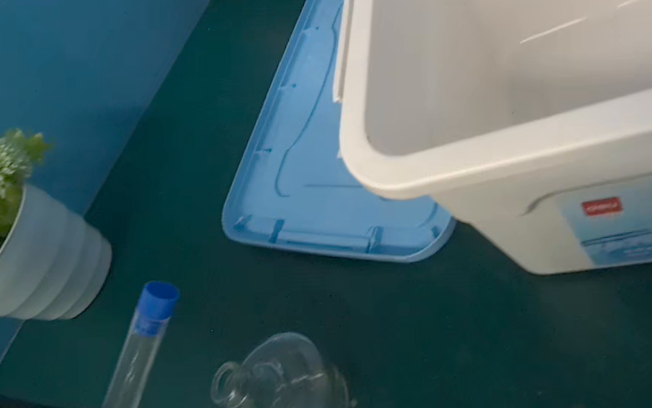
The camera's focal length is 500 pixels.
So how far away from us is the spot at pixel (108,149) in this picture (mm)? Approx. 738 mm
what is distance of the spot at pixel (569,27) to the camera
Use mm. Approx. 349 mm
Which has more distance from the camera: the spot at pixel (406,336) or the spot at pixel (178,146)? The spot at pixel (178,146)
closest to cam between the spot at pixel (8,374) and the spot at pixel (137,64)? The spot at pixel (8,374)
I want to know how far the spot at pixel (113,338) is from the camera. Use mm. Approx. 545 mm
